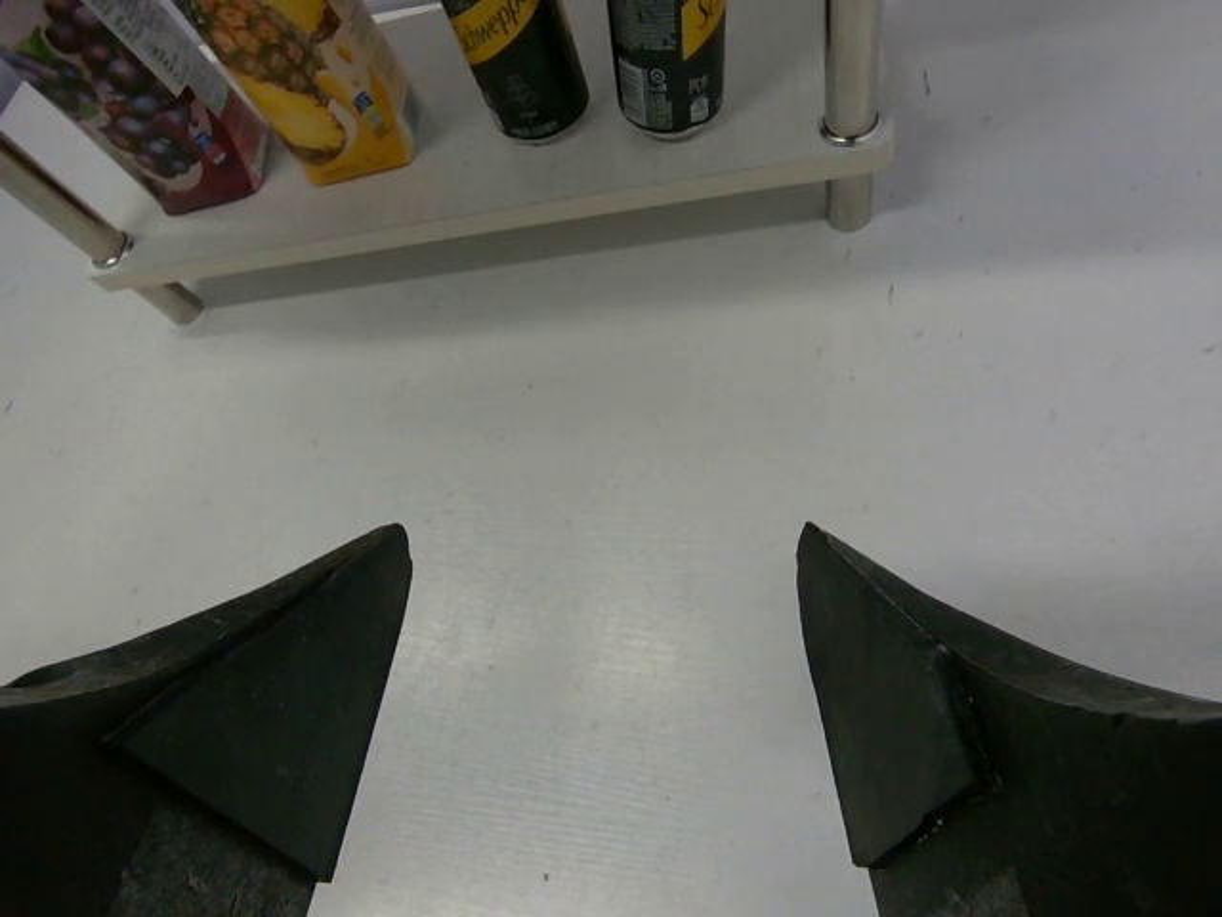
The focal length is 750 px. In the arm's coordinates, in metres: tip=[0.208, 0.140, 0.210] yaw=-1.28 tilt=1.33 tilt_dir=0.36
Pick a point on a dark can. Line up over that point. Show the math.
Dark can: pixel (516, 42)
Spot straight below the gripper: (741, 696)
Offset right in the picture ≈ -0.074 m
Offset up in the picture ≈ 0.289 m
Picture right, in the arm's axes = (cos(yaw), sin(yaw)) = (cos(-1.28), sin(-1.28)) = (0.287, -0.958)
Picture up, in the arm's axes = (-sin(yaw), cos(yaw)) = (0.958, 0.287)
Move = offset right × picture right + offset up × picture up = -0.074 × (0.287, -0.958) + 0.289 × (0.958, 0.287) = (0.256, 0.154) m
Goal = tip + move = (0.208, 0.140) + (0.256, 0.154) = (0.464, 0.294) m
Length of the move = √(0.256² + 0.154²) = 0.299 m
Lined up already (within 0.02 m)? 0.299 ≥ 0.02, so no
